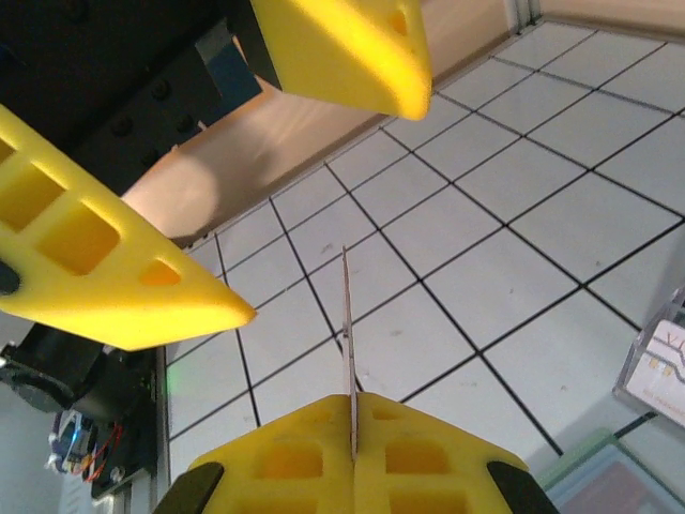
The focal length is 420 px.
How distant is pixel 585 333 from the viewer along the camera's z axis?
0.32 m

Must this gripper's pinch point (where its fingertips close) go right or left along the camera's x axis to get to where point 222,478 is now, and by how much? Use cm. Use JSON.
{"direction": "left", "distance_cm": 1.9}

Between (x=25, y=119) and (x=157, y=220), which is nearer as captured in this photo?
(x=25, y=119)

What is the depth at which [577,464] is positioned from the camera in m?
0.26

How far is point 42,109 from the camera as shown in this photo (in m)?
0.10

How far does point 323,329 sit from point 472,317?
14.8cm

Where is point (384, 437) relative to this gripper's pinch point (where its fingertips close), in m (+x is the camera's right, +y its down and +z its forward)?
(0.005, -0.005, -0.022)

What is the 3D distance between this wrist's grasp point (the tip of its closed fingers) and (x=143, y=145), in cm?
10.4

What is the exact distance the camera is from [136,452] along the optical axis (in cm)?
41.6

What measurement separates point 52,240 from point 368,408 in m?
0.06

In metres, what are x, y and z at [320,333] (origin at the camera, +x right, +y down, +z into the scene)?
(-0.022, 0.073, 0.428)

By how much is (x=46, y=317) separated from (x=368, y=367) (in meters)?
0.33

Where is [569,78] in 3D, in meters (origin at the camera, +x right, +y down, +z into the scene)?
(0.284, -0.228, 0.522)

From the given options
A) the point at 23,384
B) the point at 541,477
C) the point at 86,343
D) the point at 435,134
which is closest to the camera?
the point at 541,477

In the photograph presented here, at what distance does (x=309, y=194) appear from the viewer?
1.998 ft

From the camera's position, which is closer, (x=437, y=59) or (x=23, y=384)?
(x=23, y=384)

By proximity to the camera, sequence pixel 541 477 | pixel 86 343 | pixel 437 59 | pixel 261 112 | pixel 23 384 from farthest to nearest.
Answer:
pixel 437 59, pixel 261 112, pixel 86 343, pixel 23 384, pixel 541 477

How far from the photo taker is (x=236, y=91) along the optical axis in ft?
2.08

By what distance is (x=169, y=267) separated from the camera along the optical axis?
7.7 centimetres

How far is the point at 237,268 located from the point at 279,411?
0.24m

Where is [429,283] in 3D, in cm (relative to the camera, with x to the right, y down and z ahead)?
(8.5, 2.1, 41.0)

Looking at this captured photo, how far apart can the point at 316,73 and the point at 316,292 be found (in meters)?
0.36

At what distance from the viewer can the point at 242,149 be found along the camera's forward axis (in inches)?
27.00

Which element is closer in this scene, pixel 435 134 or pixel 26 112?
pixel 26 112

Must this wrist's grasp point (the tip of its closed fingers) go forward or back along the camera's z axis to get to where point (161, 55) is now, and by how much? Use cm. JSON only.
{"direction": "forward", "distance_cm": 3.1}

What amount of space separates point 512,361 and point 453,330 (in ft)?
0.18

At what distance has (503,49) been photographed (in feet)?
2.09
